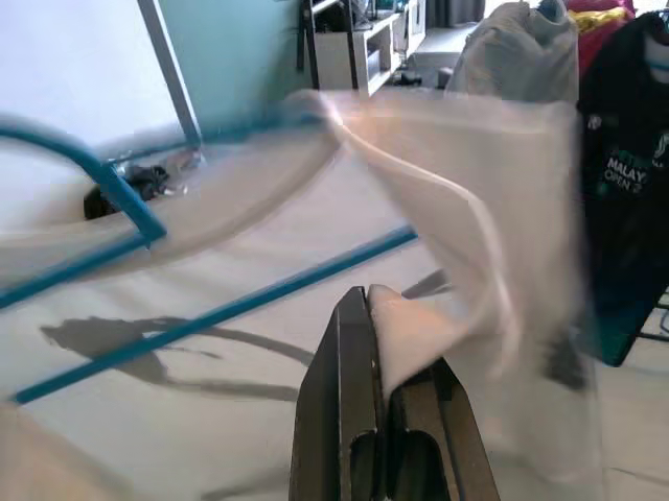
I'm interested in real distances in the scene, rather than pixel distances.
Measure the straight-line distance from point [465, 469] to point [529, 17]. From point [465, 469] to point [529, 17] it is 91.6cm.
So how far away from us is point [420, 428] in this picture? Point [420, 428] sits 6.5cm from the camera.
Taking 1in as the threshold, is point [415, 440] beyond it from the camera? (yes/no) Yes.
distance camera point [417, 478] The distance between the lens and point [417, 478] is 6.7cm.
